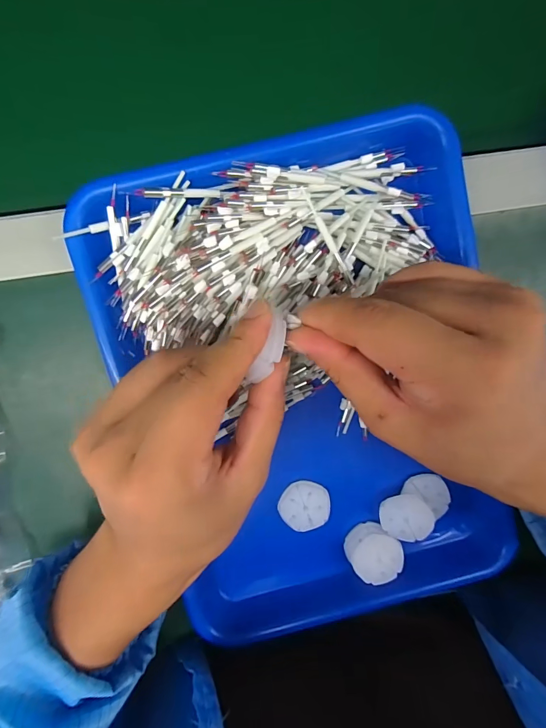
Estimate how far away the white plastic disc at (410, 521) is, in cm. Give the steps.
Opposite edges: (379, 518), (435, 518)
Real size ≈ 4.2 cm
Apparent size = 435 - 379 = 56 px
Focal length ≈ 370 px
Depth = focal length * real size / apparent size = 370 * 4.2 / 56 = 27.8 cm
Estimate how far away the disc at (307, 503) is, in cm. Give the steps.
Opposite edges: (277, 506), (330, 506)
Real size ≈ 4.0 cm
Apparent size = 330 - 277 = 53 px
Depth = focal length * real size / apparent size = 370 * 4.0 / 53 = 27.9 cm
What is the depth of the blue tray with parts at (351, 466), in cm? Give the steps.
Opposite edges: (256, 142), (368, 613)
Real size ≈ 35.5 cm
Apparent size = sqrt((368 - 256)^2 + (613 - 142)^2) = 484 px
Depth = focal length * real size / apparent size = 370 * 35.5 / 484 = 27.1 cm
